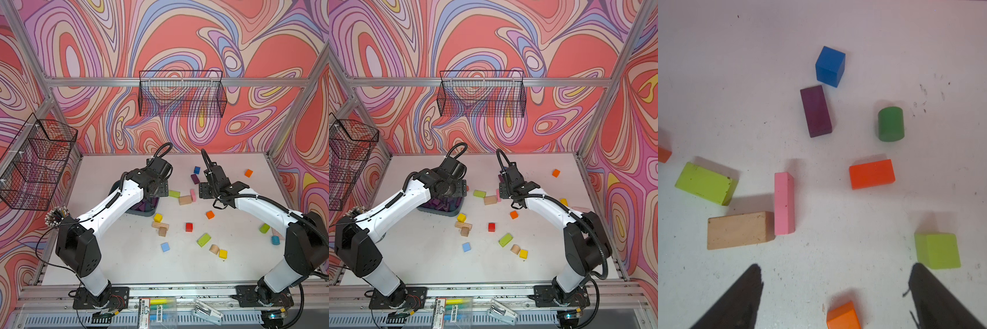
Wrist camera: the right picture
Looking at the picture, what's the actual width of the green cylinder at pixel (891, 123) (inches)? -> 1.2 in
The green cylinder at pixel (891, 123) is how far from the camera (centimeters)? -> 23.0 cm
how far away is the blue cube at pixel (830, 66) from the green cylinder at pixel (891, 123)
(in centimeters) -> 10.2 cm
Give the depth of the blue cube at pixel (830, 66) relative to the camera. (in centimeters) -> 24.6 cm
